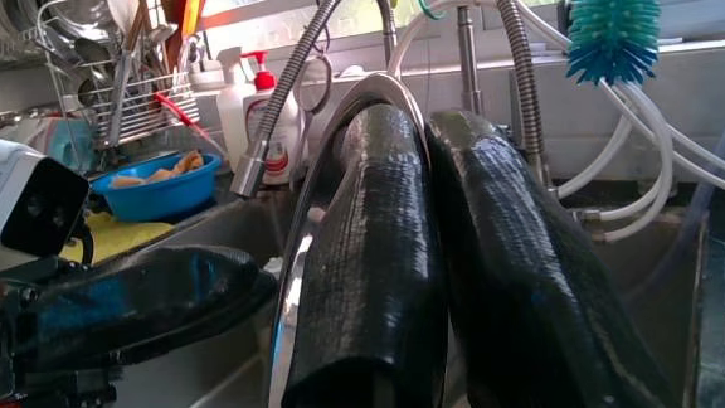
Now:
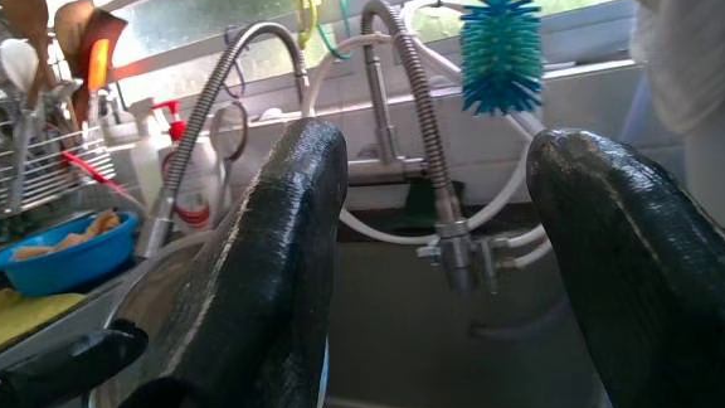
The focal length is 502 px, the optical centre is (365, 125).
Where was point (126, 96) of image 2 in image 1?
[211, 44]
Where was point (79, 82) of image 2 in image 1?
[175, 28]
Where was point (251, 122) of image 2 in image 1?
[334, 78]
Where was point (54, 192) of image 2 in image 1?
[146, 129]
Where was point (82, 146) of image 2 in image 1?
[172, 89]
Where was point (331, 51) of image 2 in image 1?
[424, 10]
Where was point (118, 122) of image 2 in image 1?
[203, 70]
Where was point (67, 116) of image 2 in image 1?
[160, 59]
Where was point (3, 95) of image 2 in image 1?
[105, 35]
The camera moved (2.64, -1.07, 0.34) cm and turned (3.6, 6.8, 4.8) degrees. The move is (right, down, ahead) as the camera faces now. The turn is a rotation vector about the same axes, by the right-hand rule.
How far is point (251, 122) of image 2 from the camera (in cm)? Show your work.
In image 1: (334, 78)
Lens distortion: small
With the camera's turn undone = (334, 78) rotated by (-3.6, -6.8, -4.8) degrees = (271, 115)
Shift in x = 271 - 251 = 20 px
Pixels from centre = 271 - 365 = -94 px
Depth = (focal length * move right - pixels from centre * move ahead) / shift = (502 * 2.64 - (-94) * 0.34) / 20 = (1325.28 - (-31.96)) / 20 = 1357.24 / 20 = 67.9 cm
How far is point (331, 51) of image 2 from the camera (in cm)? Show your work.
In image 1: (424, 10)
Lens distortion: small
With the camera's turn undone = (424, 10) rotated by (-3.6, -6.8, -4.8) degrees = (356, 41)
Shift in x = 356 - 331 = 25 px
Pixels from centre = 356 - 365 = -9 px
Depth = (focal length * move right - pixels from centre * move ahead) / shift = (502 * 2.64 - (-9) * 0.34) / 25 = (1325.28 - (-3.06)) / 25 = 1328.34 / 25 = 53.1 cm
